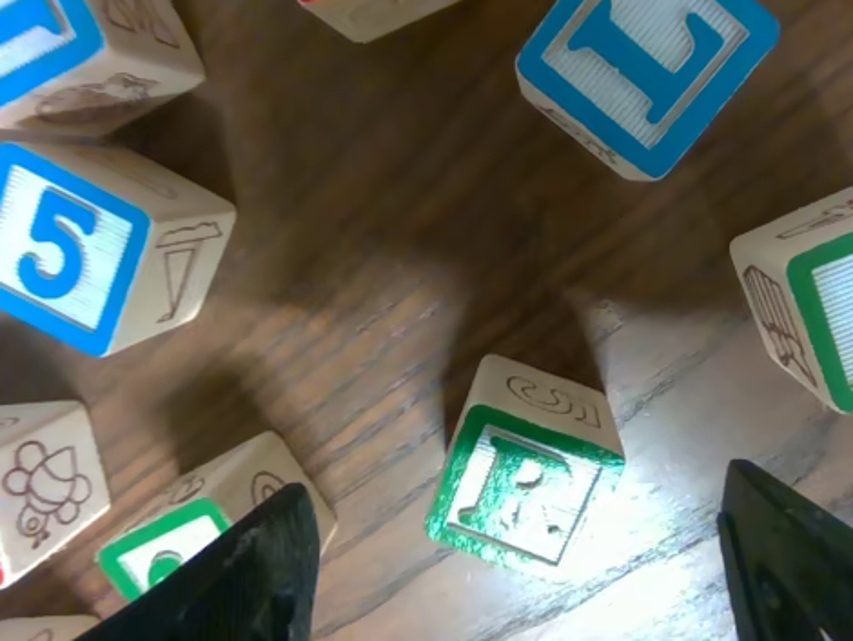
What is the remaining forward travel for the fingers to reach the block at <98, 235>? (Unit: centimeters)
Answer:
Approx. 2.6 cm.
The wooden cube at <639, 59> closer than 5 cm to the fingertips? Write 1 for yes and 0 for no.
Answer:
0
quick check: the block at <98, 235> left or right of the tool tip
Answer:
Left.
Would you say the end effector should go up or down, in its camera view, to point directly at the block at <98, 235>?
Answer:
Up.
